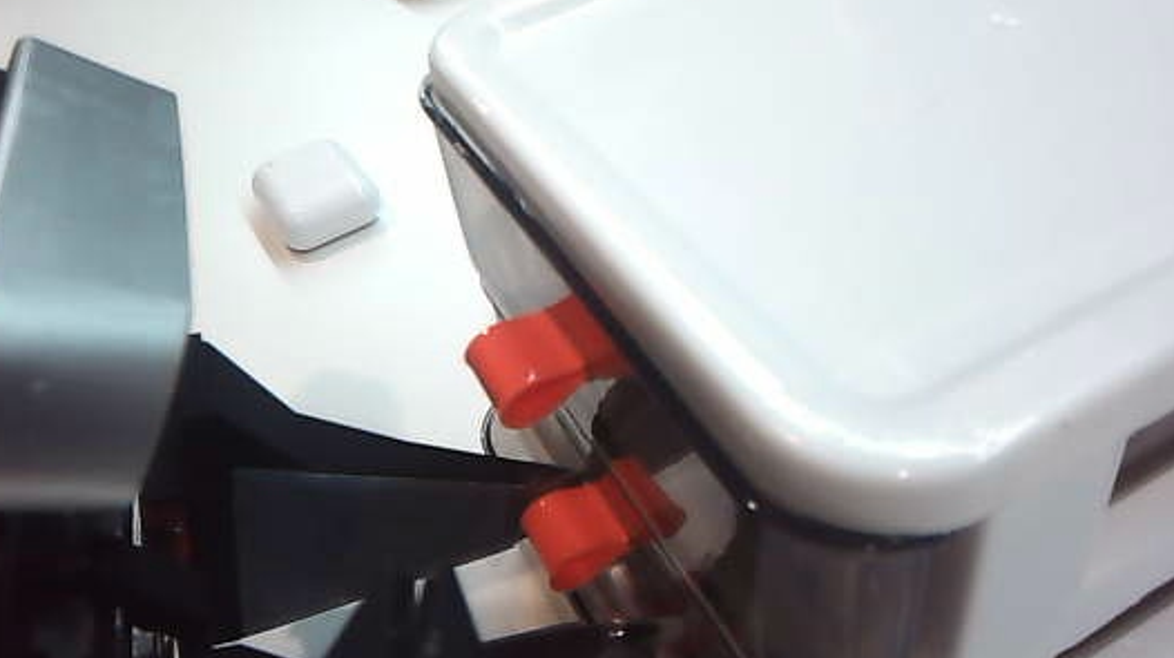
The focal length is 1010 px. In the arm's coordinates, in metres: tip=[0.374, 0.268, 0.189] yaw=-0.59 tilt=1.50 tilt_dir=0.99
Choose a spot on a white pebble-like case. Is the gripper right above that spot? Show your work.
White pebble-like case: pixel (320, 192)
Where the gripper would land: (432, 645)
Gap right in the picture ≈ -0.093 m
Gap up in the picture ≈ 0.279 m
Picture right, in the arm's axes = (cos(yaw), sin(yaw)) = (cos(-0.59), sin(-0.59)) = (0.831, -0.556)
Picture up, in the arm's axes = (-sin(yaw), cos(yaw)) = (0.556, 0.831)
Move = gap right * picture right + gap up * picture up = -0.093 * (0.831, -0.556) + 0.279 * (0.556, 0.831) = (0.078, 0.284) m
New position = tip + move = (0.374, 0.268) + (0.078, 0.284) = (0.452, 0.552) m
Distance to move = sqrt(0.078^2 + 0.284^2) = 0.295 m
Lined up (within 0.02 m)? 0.295 >= 0.02, so no
